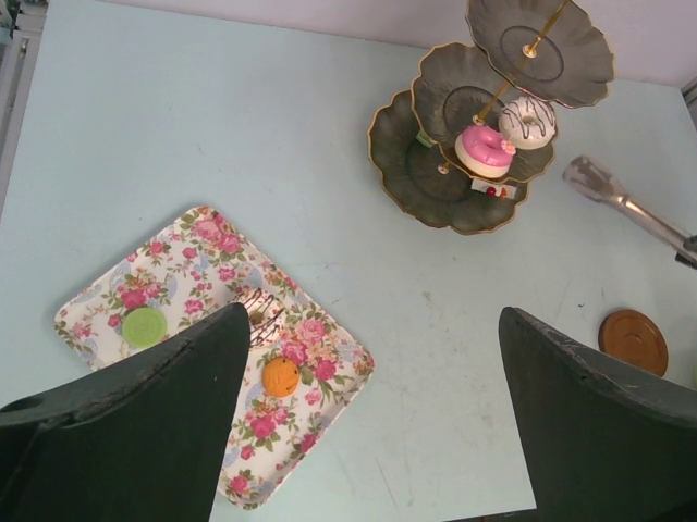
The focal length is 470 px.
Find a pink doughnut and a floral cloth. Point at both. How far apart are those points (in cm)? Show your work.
Pink doughnut: at (484, 149), depth ~ 52.9 cm
Floral cloth: at (198, 269), depth ~ 55.1 cm
Difference across the image ~ 35.8 cm
Depth difference = 55.1 - 52.9 = 2.2 cm
Straight-line distance = sqrt(difference across the image**2 + depth difference**2) = sqrt(35.8**2 + 2.2**2) = 35.9 cm
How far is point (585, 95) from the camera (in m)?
0.47
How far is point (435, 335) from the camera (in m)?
0.60
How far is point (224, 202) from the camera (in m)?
0.59
